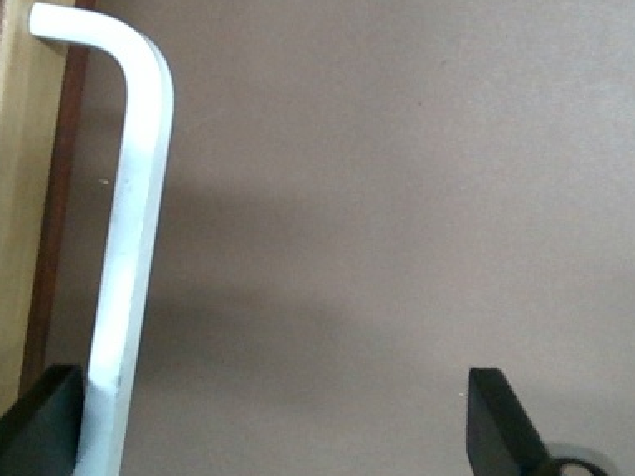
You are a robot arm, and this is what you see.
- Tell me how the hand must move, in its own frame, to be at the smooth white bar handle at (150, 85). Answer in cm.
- 2.4 centimetres left; 8.0 centimetres up; 2.5 centimetres back
